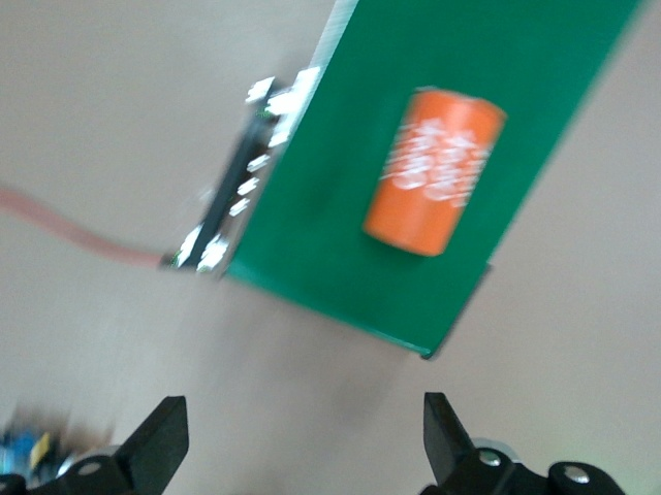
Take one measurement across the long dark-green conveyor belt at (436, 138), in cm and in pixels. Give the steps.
Actual size ≈ 14.0 cm
Endpoints: (323, 73), (527, 191)
Apparent size = √((527 - 323)² + (191 - 73)²) = 236 px
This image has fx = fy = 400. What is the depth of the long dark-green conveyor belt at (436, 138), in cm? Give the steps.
Distance from the camera = focal length × actual size / apparent size = 400 × 14.0 / 236 = 23.7 cm
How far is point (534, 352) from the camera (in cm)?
36.5
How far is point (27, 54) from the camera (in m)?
0.259
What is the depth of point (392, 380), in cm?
35.8
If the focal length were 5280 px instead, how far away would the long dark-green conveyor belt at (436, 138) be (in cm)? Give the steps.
Distance from the camera = focal length × actual size / apparent size = 5280 × 14.0 / 236 = 313.2 cm
